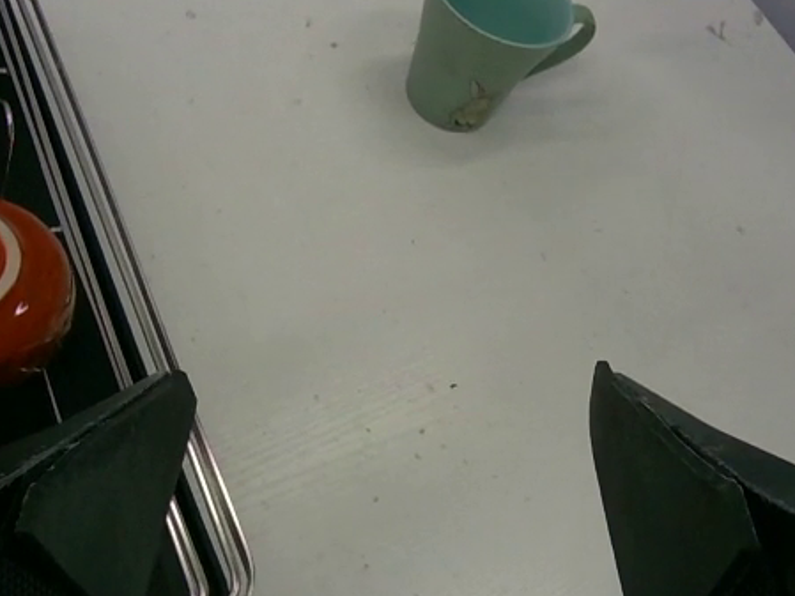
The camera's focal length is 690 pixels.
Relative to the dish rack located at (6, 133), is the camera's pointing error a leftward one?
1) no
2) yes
1
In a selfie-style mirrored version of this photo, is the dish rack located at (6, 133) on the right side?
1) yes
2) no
1
